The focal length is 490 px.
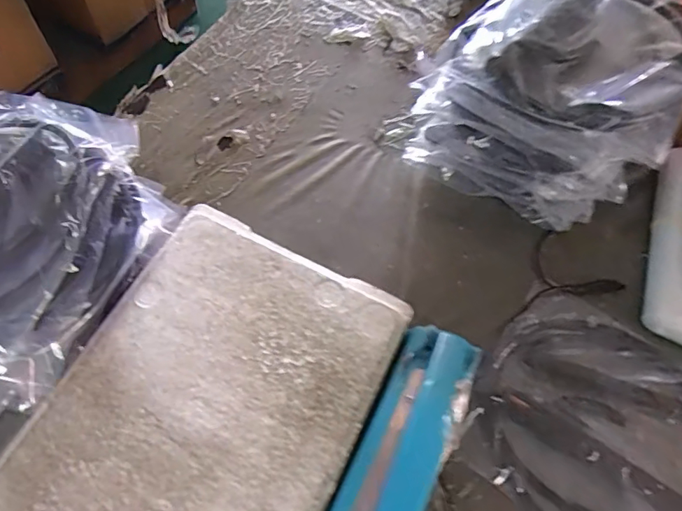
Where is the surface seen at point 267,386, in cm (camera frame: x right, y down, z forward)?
(-7.5, 12.9, 50.0)

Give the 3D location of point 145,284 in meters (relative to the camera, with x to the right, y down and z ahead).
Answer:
(-0.217, 0.031, 0.532)

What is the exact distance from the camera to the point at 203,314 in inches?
20.69

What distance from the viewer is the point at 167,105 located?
0.738 metres

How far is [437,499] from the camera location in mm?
525

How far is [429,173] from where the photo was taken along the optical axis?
2.244 feet

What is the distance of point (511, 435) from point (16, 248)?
0.535 meters

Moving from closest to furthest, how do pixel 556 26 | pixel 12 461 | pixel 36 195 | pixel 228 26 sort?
pixel 12 461 < pixel 36 195 < pixel 556 26 < pixel 228 26

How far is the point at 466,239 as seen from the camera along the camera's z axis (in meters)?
0.654

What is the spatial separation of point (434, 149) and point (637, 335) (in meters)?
0.322

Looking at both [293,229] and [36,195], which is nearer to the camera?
[36,195]

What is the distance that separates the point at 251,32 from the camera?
80.7 centimetres

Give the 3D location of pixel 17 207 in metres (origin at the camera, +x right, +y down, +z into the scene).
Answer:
(-0.336, -0.050, 0.479)

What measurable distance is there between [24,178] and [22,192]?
15 mm

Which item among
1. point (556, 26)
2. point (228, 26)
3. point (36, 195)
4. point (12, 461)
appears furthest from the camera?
point (228, 26)

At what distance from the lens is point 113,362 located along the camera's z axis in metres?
0.494

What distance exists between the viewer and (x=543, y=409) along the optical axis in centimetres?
55.4

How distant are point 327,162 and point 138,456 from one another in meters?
0.433

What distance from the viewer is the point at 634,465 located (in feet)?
1.730

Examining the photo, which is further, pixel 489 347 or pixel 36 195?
pixel 489 347

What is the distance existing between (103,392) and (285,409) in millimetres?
181

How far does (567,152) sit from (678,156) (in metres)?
0.220

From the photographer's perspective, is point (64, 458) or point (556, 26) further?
point (556, 26)
